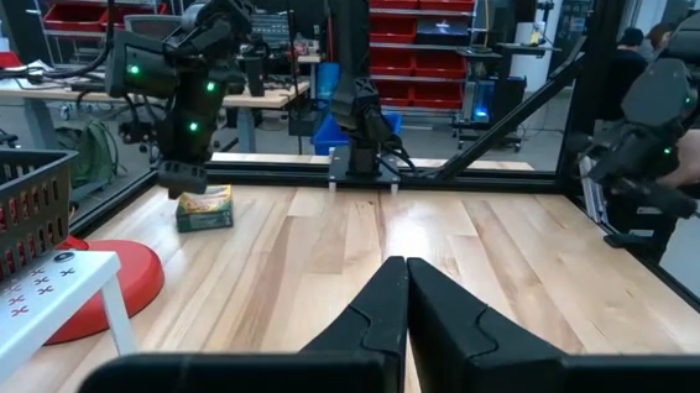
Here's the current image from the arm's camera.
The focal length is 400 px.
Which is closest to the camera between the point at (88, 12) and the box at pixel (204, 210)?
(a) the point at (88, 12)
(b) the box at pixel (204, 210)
(b) the box at pixel (204, 210)
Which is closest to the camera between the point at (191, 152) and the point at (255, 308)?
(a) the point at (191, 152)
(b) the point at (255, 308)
(b) the point at (255, 308)
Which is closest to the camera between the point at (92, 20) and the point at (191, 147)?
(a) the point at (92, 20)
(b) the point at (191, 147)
(b) the point at (191, 147)
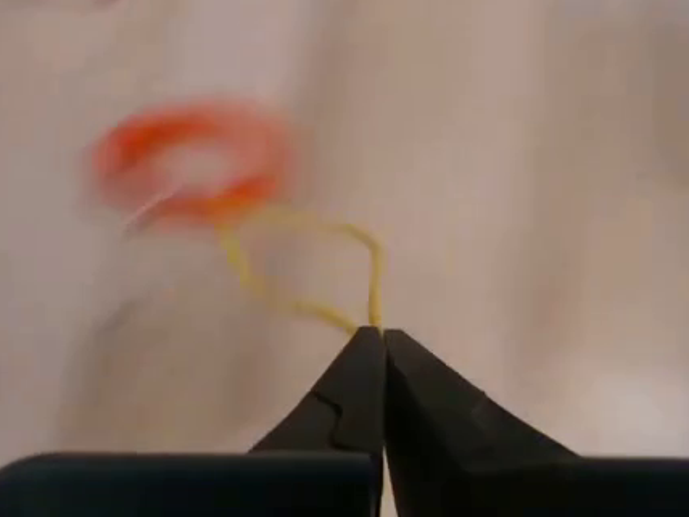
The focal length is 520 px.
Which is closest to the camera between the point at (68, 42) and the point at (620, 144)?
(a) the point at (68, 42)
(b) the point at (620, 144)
(a) the point at (68, 42)
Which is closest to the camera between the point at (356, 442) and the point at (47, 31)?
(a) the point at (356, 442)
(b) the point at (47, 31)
(a) the point at (356, 442)
